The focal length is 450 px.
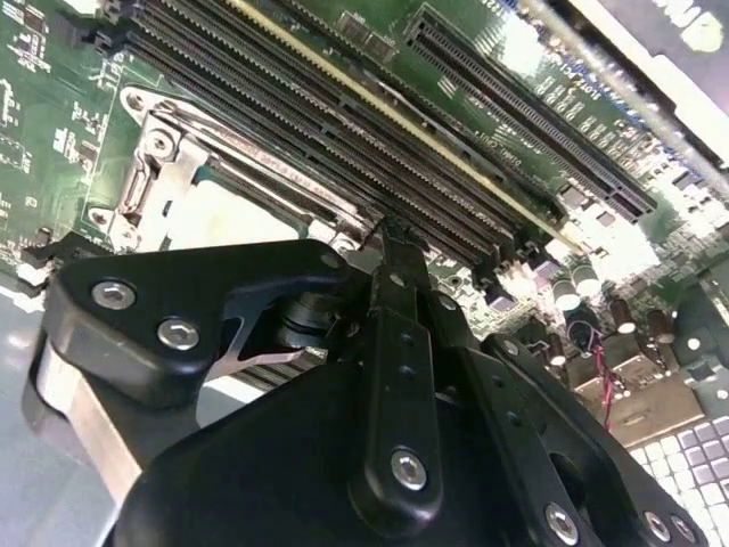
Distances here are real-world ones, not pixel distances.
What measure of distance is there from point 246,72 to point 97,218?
9.2 centimetres

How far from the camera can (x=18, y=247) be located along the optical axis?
191 mm

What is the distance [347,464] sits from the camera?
66 millimetres

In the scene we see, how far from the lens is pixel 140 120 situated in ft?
0.470

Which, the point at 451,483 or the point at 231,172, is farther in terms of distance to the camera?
the point at 231,172

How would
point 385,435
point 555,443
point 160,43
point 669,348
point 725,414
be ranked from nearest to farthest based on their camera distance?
point 385,435 → point 555,443 → point 160,43 → point 725,414 → point 669,348

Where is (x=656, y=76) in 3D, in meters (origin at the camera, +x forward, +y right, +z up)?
(0.057, 0.038, 0.025)

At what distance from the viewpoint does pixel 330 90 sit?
130 mm

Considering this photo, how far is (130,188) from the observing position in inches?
6.15

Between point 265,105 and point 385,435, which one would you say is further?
point 265,105

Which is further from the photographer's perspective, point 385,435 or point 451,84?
point 451,84

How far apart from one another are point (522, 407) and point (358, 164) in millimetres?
90

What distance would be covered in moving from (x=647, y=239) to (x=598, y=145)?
42 mm

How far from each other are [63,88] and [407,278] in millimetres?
124

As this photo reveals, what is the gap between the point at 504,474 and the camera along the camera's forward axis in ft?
0.230

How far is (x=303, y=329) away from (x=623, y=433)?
0.462ft

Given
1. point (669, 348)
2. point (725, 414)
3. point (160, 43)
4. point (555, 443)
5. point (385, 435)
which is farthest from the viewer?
point (669, 348)

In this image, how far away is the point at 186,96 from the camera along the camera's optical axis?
0.453 feet

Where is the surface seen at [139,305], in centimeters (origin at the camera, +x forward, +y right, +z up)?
(7.1, -3.5, -0.5)

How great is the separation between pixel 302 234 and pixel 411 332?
7.7cm

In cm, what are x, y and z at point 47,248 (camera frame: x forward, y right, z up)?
(17.3, -12.2, 0.9)

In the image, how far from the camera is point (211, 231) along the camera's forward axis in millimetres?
163

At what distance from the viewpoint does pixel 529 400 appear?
0.336 feet
